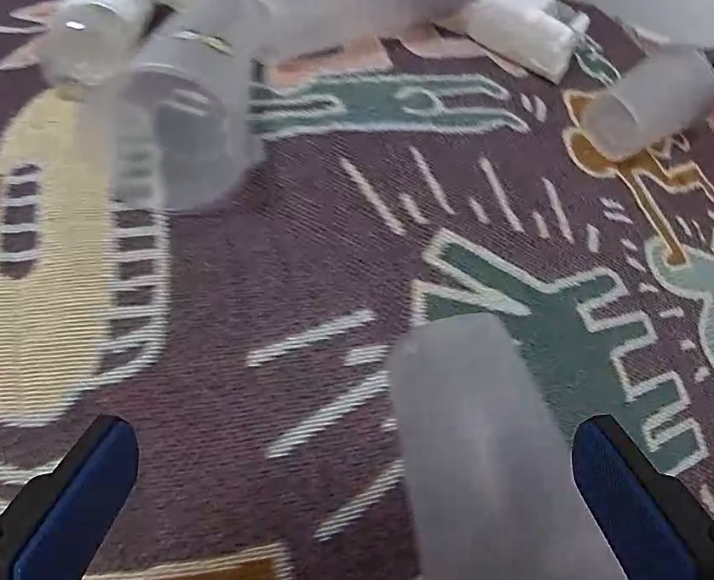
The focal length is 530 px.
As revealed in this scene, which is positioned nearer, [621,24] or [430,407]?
[430,407]

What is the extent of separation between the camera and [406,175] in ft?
1.024

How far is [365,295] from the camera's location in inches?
10.24

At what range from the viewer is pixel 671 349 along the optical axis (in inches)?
11.38

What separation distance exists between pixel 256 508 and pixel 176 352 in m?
0.077

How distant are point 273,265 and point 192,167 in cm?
6.3

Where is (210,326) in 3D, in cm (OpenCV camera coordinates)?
(-6.7, 1.7, 23.3)

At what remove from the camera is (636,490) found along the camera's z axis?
8.3 cm

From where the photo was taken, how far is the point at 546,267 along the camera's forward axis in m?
0.299

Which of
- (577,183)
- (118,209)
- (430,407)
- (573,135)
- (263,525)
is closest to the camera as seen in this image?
(263,525)

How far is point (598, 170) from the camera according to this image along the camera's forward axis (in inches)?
14.38

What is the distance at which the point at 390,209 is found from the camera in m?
0.294

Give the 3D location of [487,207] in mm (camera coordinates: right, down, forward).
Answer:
(80, -50, 313)

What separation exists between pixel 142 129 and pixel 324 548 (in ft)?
0.662

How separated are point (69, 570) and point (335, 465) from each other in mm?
147

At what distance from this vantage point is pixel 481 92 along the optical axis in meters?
0.381

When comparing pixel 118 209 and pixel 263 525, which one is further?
pixel 118 209

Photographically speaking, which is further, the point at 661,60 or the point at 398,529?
the point at 661,60

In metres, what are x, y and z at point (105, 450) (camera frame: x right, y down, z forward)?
(-0.051, 0.033, 0.095)

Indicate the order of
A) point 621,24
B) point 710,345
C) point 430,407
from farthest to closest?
1. point 621,24
2. point 710,345
3. point 430,407

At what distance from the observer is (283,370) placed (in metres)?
0.230

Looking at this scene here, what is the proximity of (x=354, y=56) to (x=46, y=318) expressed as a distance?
28.4 cm

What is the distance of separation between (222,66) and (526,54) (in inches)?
11.21
